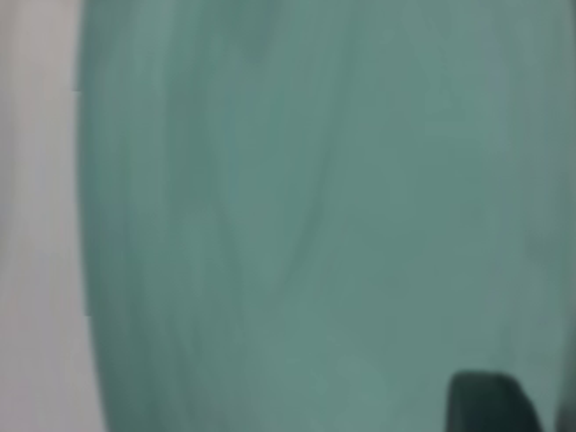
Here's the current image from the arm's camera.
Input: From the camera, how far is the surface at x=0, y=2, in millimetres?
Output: 472
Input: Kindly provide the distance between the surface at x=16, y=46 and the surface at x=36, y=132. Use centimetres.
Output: 4.0
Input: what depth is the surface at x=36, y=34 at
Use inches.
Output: 17.9
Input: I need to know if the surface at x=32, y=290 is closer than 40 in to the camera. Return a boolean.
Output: true
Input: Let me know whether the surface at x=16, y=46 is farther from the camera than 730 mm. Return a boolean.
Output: false
